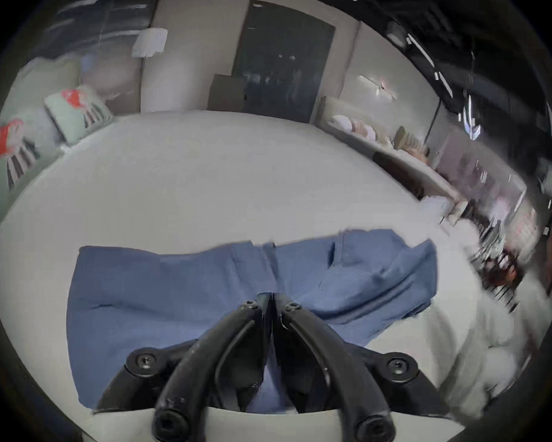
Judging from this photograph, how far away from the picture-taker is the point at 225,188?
27.4cm

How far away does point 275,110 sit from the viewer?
2.449m

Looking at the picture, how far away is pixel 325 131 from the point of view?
250.1cm

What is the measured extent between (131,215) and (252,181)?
0.212 metres

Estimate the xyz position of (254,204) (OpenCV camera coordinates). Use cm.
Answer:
(-3.3, -2.6, 26.1)

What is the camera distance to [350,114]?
2509 millimetres

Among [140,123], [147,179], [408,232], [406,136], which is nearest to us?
[147,179]

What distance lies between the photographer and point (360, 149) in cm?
185.0

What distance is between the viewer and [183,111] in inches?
33.33

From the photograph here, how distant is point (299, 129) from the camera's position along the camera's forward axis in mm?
915

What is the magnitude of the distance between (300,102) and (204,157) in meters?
2.847

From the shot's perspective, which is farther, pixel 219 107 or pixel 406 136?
pixel 406 136

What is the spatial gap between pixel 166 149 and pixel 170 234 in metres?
0.308

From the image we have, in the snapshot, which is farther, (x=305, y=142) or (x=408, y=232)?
(x=305, y=142)

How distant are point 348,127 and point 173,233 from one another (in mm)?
2883

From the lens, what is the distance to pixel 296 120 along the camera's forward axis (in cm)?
266.2

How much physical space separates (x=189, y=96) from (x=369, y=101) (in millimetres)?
3264

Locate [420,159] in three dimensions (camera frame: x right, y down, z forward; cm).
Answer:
(405.3, -174.2, 350.7)

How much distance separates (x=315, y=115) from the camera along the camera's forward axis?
8.704 feet

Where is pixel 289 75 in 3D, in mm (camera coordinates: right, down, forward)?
(214, -2289, 2071)

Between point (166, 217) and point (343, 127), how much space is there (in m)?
2.851

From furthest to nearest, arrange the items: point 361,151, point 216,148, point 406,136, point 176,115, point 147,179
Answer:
point 406,136 > point 361,151 > point 176,115 > point 216,148 > point 147,179

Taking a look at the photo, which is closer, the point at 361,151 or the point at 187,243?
the point at 187,243
